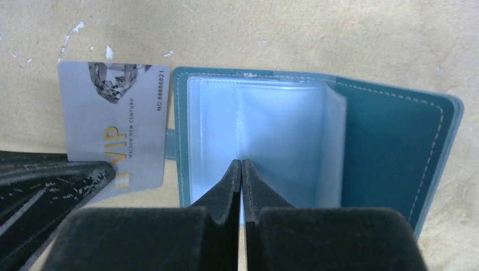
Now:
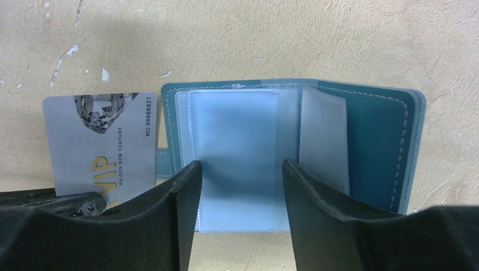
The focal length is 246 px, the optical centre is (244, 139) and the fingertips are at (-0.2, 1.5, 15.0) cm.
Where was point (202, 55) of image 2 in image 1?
[203, 35]
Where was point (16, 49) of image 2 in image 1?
[26, 24]
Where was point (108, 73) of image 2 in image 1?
[112, 51]
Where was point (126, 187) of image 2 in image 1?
[135, 160]
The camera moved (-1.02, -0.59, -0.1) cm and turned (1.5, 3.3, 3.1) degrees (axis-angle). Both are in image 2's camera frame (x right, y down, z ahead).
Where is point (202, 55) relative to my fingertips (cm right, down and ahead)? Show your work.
Match in image 1: (203, 35)
Lens distortion: small
Without the rotation = (203, 35) rotated by (-1.5, -3.3, -3.1) degrees = (183, 44)
Parallax in x = 183 - 202 = -19 px
Pixels from centre = 183 - 244 = -61 px
Depth = (focal length · move right - pixels from centre · move ahead) / parallax = (246 · (-1.02) - (-61) · (-0.1)) / (-19) = (-250.92 - 6.1) / (-19) = -257.02 / (-19) = 13.5 cm
Right of the camera = (x - centre x) · depth / focal length = (202 - 244) · 13.5 / 246 = -2.3 cm
Down from the camera = (y - centre y) · depth / focal length = (55 - 139) · 13.5 / 246 = -4.6 cm
Offset = (right, down, depth) - fingertips = (-2.3, -4.6, 13.5) - (-0.2, 1.5, 15.0) = (-2.1, -6.1, -1.5) cm
Between the fingers? no
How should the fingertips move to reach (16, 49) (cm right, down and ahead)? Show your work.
Match in image 1: (26, 24)
Lens distortion: small
Without the rotation = (26, 24) rotated by (-1.5, -3.3, -3.1) degrees = (-4, 38)
Parallax in x = -4 - 16 = -20 px
Pixels from centre = -4 - 244 = -248 px
Depth = (focal length · move right - pixels from centre · move ahead) / parallax = (246 · (-1.02) - (-248) · (-0.1)) / (-20) = (-250.92 - 24.8) / (-20) = -275.72 / (-20) = 13.8 cm
Right of the camera ≈ -13.0 cm
Down from the camera ≈ -5.1 cm
Offset = (right, down, depth) - fingertips = (-13.0, -5.1, 13.8) - (-0.2, 1.5, 15.0) = (-12.8, -6.6, -1.2) cm
Between the fingers? no
